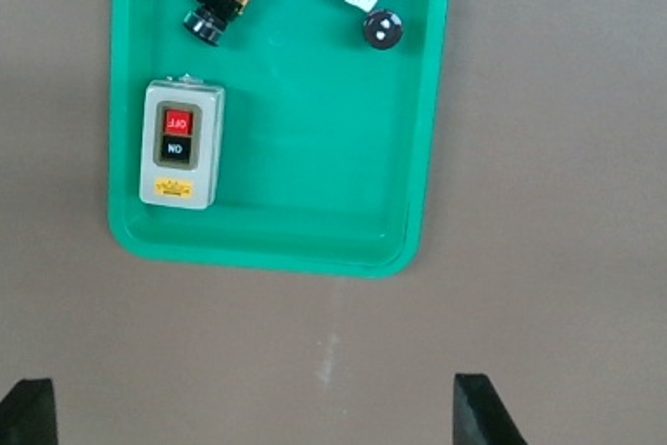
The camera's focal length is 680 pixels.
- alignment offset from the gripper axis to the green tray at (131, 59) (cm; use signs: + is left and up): (13, 9)
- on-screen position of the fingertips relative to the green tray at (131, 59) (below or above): below
